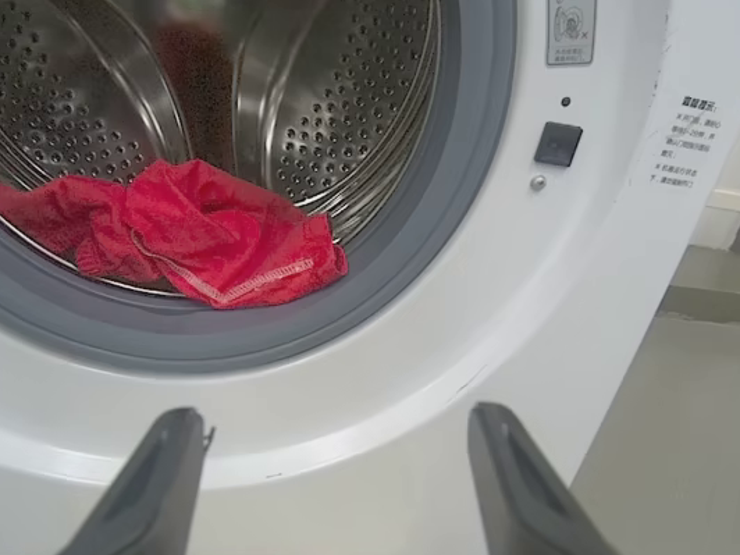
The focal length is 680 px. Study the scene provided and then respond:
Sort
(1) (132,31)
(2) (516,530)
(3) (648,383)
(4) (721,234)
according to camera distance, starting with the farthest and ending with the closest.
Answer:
(4) (721,234)
(3) (648,383)
(1) (132,31)
(2) (516,530)

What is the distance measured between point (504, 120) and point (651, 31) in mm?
81

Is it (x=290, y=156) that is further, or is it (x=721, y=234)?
(x=721, y=234)

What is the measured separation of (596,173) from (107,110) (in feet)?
1.60

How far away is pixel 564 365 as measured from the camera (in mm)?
436

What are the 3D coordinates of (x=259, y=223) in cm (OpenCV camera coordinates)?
(-7.7, -3.6, 47.6)

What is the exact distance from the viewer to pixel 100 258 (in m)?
0.44

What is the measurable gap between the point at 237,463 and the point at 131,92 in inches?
16.16

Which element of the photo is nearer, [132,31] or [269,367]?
[269,367]

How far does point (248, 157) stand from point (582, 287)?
0.41 m

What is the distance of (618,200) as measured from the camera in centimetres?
39.0

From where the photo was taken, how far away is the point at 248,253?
0.46 meters

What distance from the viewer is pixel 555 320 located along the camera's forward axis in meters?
0.42

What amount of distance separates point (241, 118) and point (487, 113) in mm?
384

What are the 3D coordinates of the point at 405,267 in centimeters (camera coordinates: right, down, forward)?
(2.1, -0.4, 40.2)

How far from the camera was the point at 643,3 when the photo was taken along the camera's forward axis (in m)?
0.36

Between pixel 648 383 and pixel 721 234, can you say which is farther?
pixel 721 234

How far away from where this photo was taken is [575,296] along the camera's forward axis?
41.3 centimetres

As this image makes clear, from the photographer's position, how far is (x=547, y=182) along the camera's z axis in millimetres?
397

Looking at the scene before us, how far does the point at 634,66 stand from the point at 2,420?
0.41m

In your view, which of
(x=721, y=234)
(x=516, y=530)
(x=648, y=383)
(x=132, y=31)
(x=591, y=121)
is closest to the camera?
(x=516, y=530)

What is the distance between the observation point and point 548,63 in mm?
369

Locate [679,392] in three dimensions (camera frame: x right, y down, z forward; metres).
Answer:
(0.528, 0.200, 1.162)
